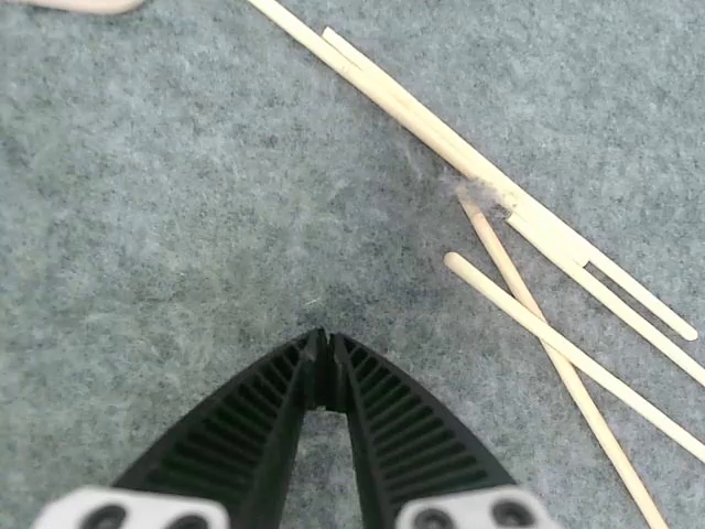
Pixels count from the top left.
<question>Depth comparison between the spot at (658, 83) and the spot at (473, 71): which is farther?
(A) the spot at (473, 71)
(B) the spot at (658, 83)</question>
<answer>B</answer>
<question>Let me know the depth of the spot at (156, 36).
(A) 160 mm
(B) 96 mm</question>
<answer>A</answer>
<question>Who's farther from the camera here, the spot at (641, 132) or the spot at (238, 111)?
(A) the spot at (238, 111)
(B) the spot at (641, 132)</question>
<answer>B</answer>
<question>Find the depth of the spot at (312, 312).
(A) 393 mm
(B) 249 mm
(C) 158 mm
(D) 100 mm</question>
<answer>C</answer>
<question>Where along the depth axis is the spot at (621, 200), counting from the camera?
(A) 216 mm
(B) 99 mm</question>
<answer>A</answer>
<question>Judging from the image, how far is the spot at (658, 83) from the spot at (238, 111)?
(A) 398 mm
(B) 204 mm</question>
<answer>B</answer>
